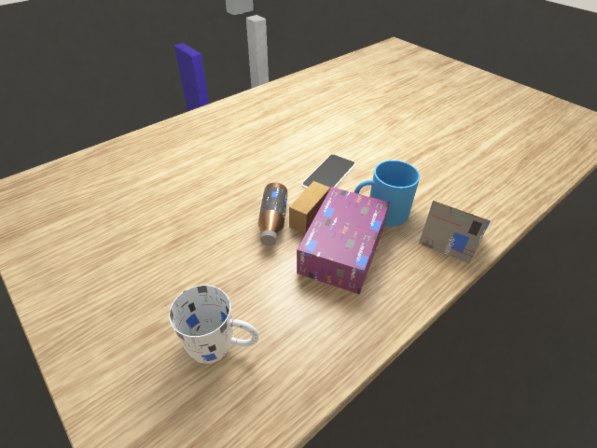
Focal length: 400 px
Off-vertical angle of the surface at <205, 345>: 3°
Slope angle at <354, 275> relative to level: 90°
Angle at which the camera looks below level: 45°
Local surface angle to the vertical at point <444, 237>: 0°
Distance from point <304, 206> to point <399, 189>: 18 cm
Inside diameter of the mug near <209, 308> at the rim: 8 cm
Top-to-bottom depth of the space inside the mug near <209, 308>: 9 cm
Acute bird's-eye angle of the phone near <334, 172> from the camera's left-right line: 57°
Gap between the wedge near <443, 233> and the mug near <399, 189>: 4 cm
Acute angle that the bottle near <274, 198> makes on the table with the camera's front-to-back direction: 3°
